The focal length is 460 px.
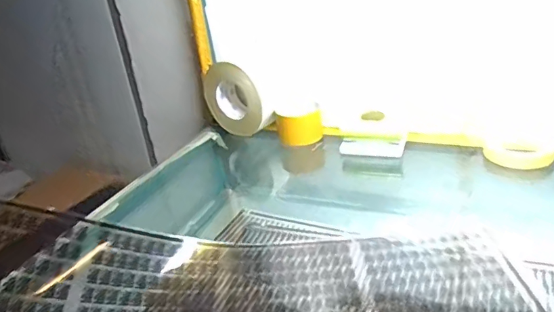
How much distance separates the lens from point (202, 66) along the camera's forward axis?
2.860 feet

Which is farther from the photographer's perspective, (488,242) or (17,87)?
(17,87)

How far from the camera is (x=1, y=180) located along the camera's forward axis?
1361 millimetres

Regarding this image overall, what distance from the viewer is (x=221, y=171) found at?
39.83 inches

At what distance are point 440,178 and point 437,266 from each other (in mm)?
354

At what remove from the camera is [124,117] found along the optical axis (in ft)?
4.294

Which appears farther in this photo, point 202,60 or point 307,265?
point 202,60

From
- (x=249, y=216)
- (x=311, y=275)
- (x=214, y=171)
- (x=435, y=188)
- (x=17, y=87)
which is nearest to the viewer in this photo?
(x=311, y=275)

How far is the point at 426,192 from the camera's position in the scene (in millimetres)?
844

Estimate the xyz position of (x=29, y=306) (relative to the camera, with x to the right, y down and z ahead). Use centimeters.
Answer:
(-24.7, 15.0, 45.9)

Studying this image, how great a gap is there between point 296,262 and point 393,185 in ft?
1.326

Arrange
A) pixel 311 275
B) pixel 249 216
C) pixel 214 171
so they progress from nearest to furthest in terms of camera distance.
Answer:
pixel 311 275 → pixel 249 216 → pixel 214 171

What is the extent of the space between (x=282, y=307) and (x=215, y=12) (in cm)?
59.7

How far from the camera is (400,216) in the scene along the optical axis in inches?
35.45

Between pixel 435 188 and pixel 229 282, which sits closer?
pixel 229 282

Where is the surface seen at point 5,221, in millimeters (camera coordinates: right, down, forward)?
(-269, 65, 454)

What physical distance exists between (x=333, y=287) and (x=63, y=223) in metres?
0.296

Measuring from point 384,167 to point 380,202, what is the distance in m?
0.139

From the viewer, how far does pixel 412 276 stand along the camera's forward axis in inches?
18.94

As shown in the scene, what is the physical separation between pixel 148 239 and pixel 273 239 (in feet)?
0.488

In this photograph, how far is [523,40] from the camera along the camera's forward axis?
81.1cm

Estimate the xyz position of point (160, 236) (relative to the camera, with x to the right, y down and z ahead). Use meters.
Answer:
(-0.138, 0.095, 0.543)

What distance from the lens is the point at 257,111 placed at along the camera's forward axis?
0.816 metres
